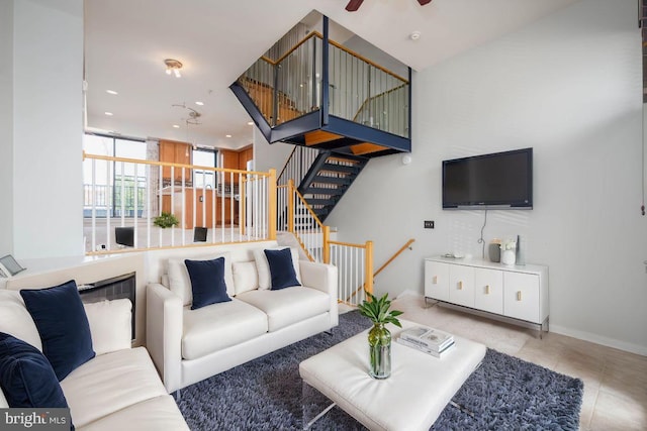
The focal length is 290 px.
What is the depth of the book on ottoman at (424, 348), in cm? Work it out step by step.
Edge pixels: (396, 341), (454, 344)
Physical size ≈ 35.2 cm
Apparent size = √((454 − 396)² + (344 − 341)²) = 58 px
Distance = focal length × physical size / apparent size = 290 × 35.2 / 58 = 176.0 cm
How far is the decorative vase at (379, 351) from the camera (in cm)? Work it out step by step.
Edge pixels: (379, 323), (379, 379)
Physical size ≈ 29.4 cm
Apparent size = 379 − 323 = 56 px
Distance = focal length × physical size / apparent size = 290 × 29.4 / 56 = 152.2 cm
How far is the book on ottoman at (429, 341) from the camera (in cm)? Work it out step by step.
Edge pixels: (401, 331), (450, 346)
Physical size ≈ 32.2 cm
Apparent size = √((450 − 401)² + (346 − 331)²) = 51 px
Distance = focal length × physical size / apparent size = 290 × 32.2 / 51 = 183.1 cm
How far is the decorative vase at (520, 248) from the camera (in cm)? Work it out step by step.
Edge pixels: (520, 234), (520, 265)
Physical size ≈ 35.2 cm
Apparent size = 265 − 234 = 31 px
Distance = focal length × physical size / apparent size = 290 × 35.2 / 31 = 329.3 cm
